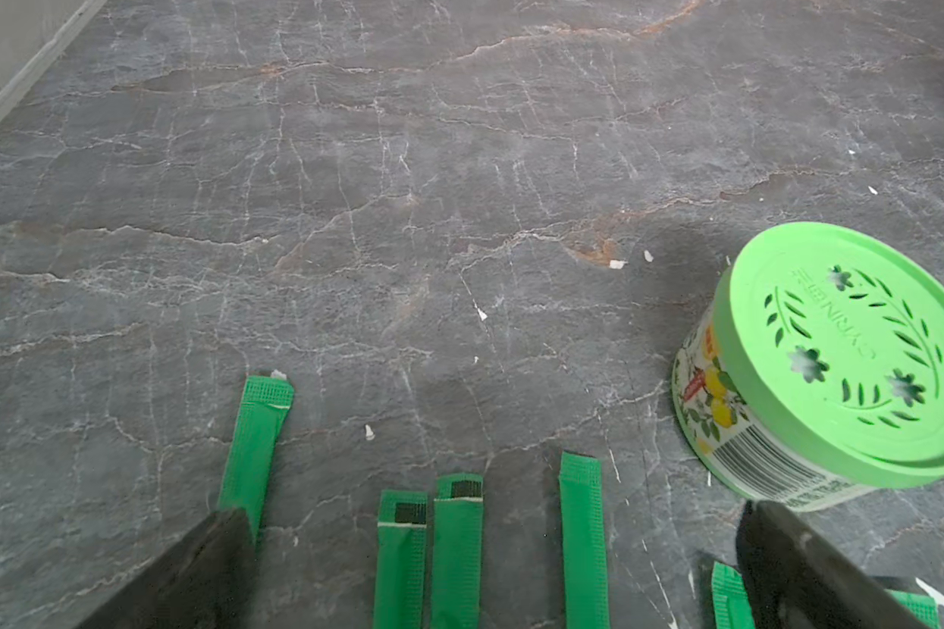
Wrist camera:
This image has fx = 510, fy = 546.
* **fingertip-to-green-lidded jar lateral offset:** right: 8.2 centimetres
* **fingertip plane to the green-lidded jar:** 3.5 centimetres
